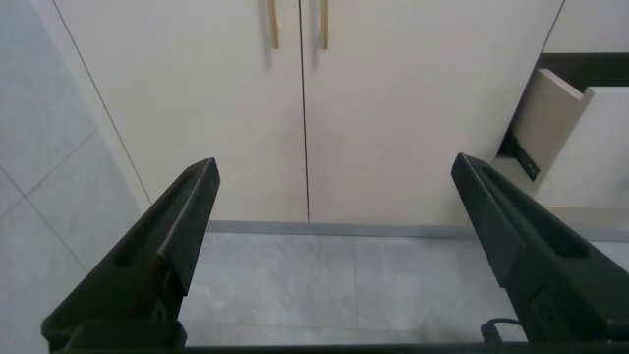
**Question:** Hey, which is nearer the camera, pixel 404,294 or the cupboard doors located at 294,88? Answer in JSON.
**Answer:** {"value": "cupboard doors located at 294,88"}

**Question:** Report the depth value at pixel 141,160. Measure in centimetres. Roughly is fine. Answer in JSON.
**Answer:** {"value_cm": 73}

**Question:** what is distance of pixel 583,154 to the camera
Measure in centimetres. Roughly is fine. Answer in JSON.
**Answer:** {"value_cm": 52}

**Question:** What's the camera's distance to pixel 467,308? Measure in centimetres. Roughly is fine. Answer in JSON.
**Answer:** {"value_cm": 80}

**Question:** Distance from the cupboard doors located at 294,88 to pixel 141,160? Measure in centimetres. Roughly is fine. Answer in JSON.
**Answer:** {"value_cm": 40}

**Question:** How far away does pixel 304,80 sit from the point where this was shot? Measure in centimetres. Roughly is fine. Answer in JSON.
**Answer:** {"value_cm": 59}

